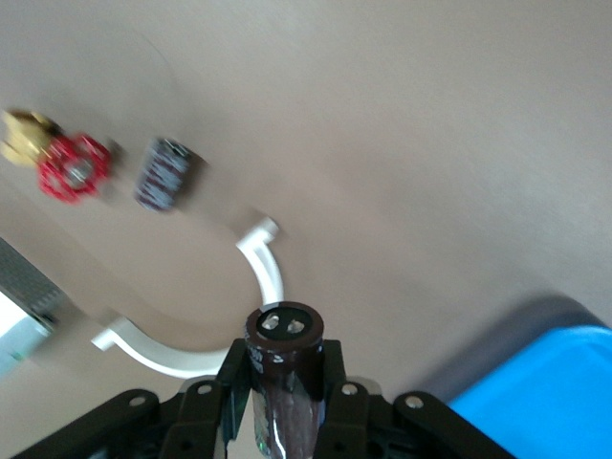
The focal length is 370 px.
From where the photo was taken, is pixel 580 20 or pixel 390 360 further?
pixel 390 360

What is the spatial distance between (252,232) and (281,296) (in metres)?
0.064

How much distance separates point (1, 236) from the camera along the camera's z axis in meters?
0.322

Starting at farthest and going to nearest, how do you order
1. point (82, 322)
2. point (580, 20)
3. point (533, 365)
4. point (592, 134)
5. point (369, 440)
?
1. point (82, 322)
2. point (533, 365)
3. point (592, 134)
4. point (580, 20)
5. point (369, 440)

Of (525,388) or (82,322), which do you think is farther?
(82,322)

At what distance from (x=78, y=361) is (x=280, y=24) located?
0.363 metres

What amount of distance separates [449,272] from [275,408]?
0.662 feet

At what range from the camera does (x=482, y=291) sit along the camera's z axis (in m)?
0.295

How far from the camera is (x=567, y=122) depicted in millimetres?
243

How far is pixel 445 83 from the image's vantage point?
9.53 inches

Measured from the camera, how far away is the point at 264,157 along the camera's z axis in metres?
0.272

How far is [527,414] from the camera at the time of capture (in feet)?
1.091

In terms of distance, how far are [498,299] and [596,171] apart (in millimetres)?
115

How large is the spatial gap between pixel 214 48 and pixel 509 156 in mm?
214

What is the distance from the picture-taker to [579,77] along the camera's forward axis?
233 millimetres

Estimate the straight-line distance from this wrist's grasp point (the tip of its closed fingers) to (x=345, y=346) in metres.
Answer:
0.174

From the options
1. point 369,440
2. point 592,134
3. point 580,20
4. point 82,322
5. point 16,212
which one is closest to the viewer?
point 369,440

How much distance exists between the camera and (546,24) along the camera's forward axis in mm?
224

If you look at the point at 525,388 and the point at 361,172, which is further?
the point at 525,388

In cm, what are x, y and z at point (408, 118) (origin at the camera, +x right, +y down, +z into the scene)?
(6.8, -7.9, 25.2)

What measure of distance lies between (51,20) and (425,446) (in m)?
0.328

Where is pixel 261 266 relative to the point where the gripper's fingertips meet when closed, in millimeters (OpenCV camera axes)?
(-25, -38, 113)

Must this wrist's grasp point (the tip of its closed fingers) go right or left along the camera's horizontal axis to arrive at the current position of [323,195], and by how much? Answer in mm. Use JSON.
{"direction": "right", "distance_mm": 21}

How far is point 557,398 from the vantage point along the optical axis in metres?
0.323

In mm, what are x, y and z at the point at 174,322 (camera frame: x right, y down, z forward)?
(-123, 82, 338)

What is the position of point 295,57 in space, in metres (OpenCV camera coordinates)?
(-0.009, -0.117, 0.245)

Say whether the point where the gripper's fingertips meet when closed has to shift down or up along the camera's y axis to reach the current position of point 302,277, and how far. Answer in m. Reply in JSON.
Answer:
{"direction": "up", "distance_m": 0.026}
